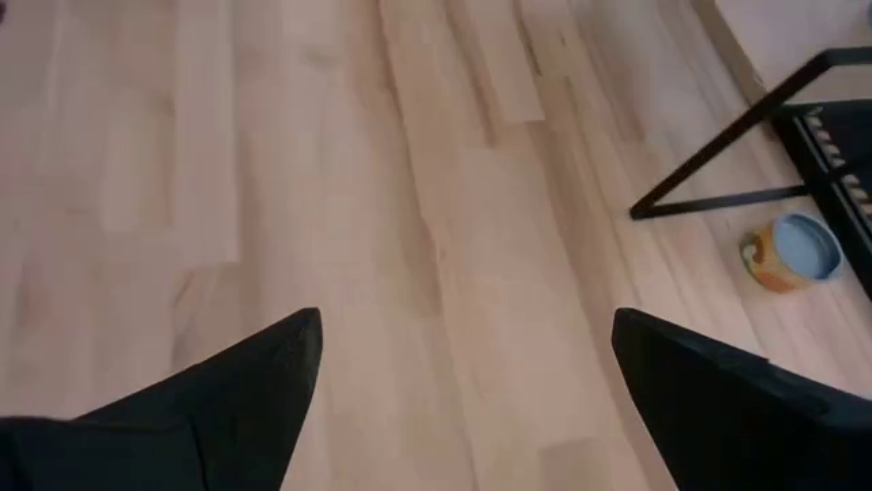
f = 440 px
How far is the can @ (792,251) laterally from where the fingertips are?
To be in line with the can @ (792,251), the fingertips should slide 291mm to the right.
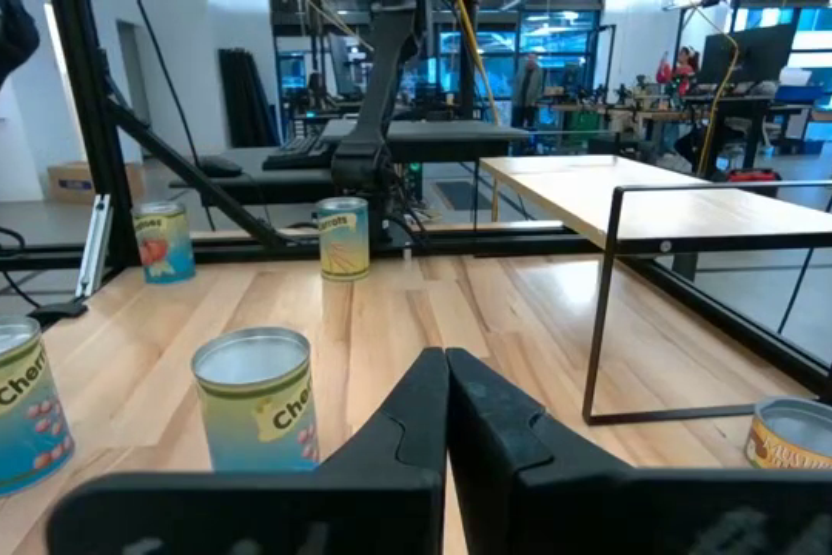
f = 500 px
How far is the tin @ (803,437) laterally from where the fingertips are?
To be in line with the tin @ (803,437), the fingertips should slide 253mm to the right.
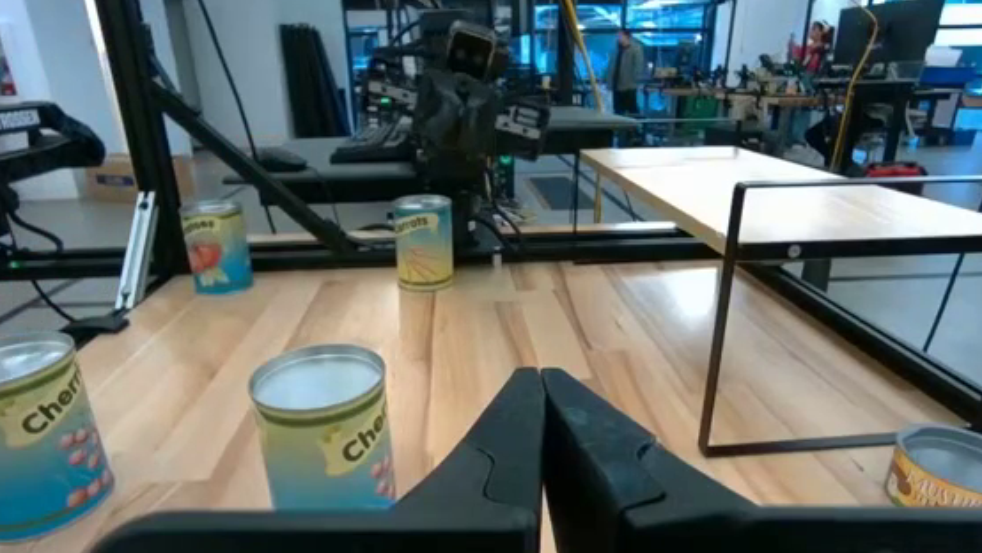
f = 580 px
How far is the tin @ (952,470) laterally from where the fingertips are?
To be in line with the tin @ (952,470), the fingertips should slide 253mm to the right.
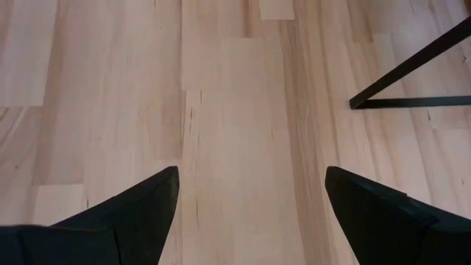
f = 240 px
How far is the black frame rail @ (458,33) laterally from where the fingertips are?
To be in line with the black frame rail @ (458,33), the fingertips should slide 128mm to the right.
